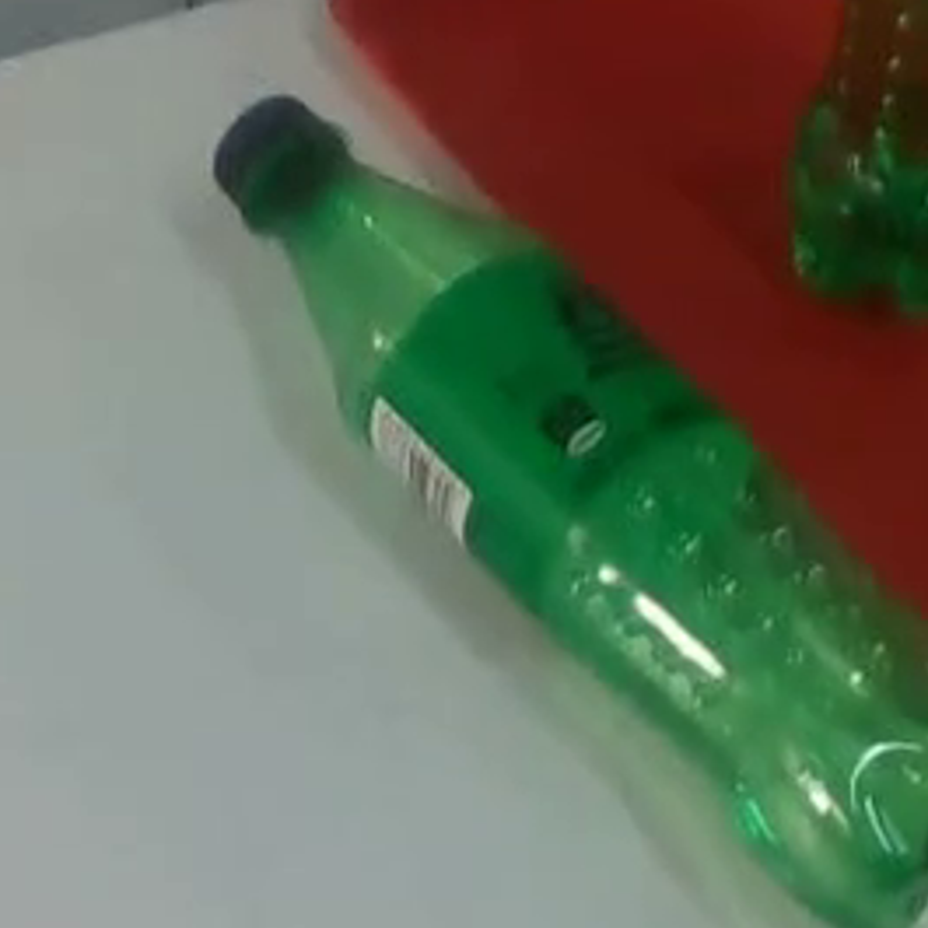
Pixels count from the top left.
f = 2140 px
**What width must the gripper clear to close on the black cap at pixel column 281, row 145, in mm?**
27 millimetres

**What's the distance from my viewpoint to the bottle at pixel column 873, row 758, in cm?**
40.7 centimetres

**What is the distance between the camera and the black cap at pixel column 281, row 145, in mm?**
502 millimetres

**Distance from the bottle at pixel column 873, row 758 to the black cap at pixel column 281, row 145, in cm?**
20.4 centimetres

